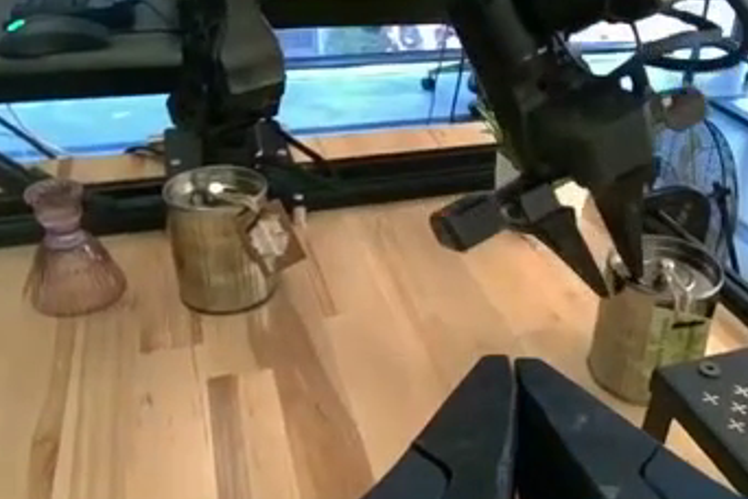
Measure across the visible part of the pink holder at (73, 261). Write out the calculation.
Physical size ≈ 10.3 cm
Edges: (74, 180), (77, 313)
Apparent size = √((77 - 74)² + (313 - 180)²) = 133 px
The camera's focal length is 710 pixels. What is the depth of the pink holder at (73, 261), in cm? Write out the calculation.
Depth = focal length × physical size / apparent size = 710 × 10.3 / 133 = 55.0 cm
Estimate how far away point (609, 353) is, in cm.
48.6
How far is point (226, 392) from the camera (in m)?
0.48
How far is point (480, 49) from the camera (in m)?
0.40
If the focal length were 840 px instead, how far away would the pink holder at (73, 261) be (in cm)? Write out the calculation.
Depth = focal length × physical size / apparent size = 840 × 10.3 / 133 = 65.1 cm
